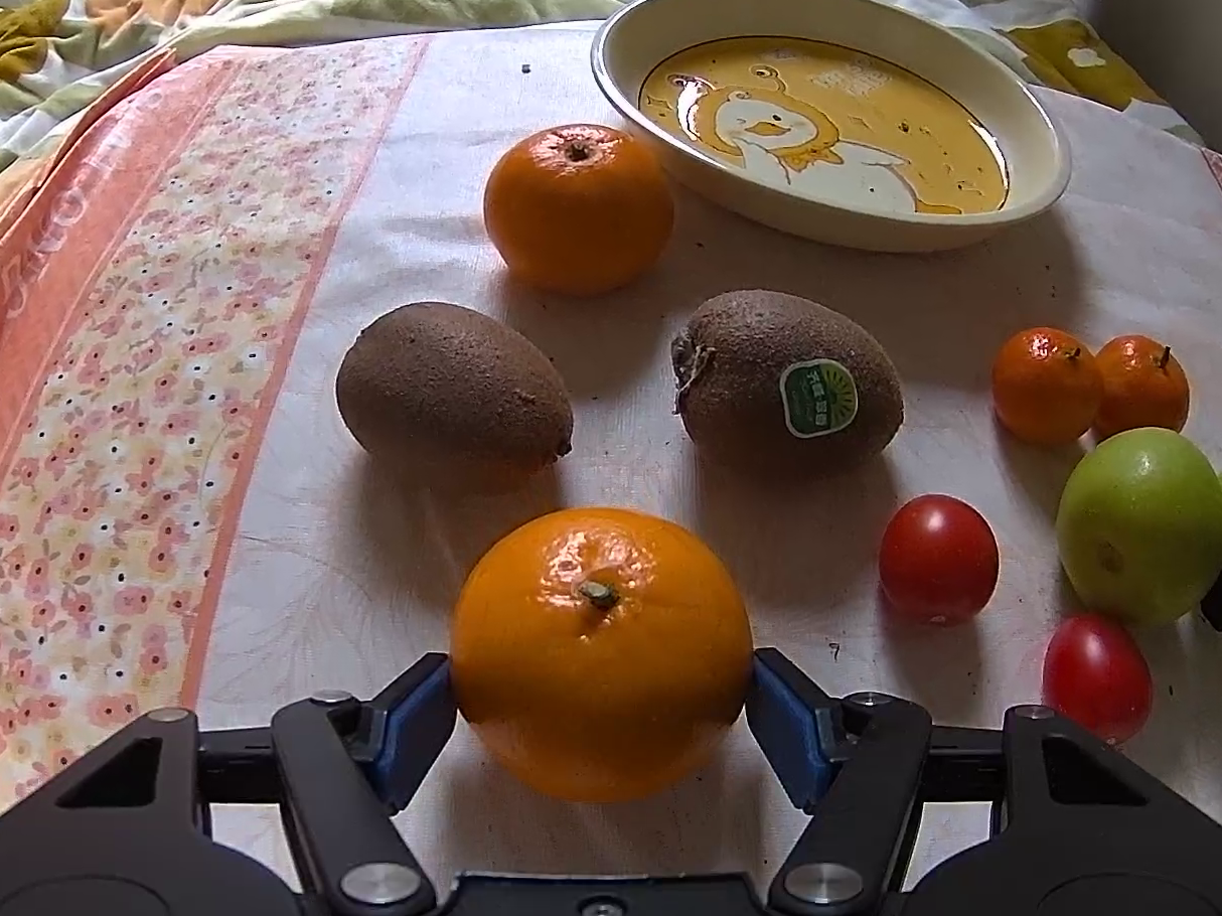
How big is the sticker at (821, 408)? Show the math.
Real span ≈ 1.9 cm
Edges: (812, 359), (826, 435)
Apparent span = sqrt((826 - 812)^2 + (435 - 359)^2) = 77 px
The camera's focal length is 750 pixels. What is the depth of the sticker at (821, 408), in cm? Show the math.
Distance from the camera = focal length * real span / apparent span = 750 * 1.9 / 77 = 18.5 cm
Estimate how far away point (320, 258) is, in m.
0.249
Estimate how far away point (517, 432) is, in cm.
17.8
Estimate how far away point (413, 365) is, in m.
0.179
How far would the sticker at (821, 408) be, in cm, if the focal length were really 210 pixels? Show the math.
Distance from the camera = focal length * real span / apparent span = 210 * 1.9 / 77 = 5.2 cm
